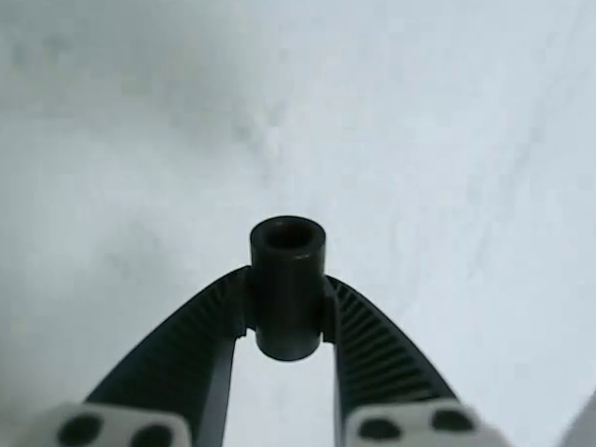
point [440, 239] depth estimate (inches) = 7.9
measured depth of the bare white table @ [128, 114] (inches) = 7.2
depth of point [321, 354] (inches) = 8.3
